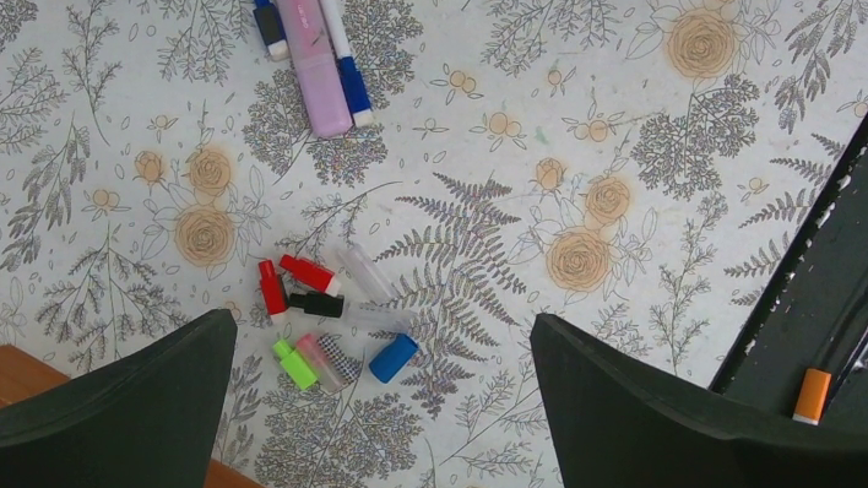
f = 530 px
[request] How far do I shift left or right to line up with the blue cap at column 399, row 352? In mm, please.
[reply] 6 millimeters right
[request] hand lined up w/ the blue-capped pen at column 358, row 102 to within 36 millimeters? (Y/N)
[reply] N
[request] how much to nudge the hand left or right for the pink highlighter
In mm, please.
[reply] 55 millimeters left
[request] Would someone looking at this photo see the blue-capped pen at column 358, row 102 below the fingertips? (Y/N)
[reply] N
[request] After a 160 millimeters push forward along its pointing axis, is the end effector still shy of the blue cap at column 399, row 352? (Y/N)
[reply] N
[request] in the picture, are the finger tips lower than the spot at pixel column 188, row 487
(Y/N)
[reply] N
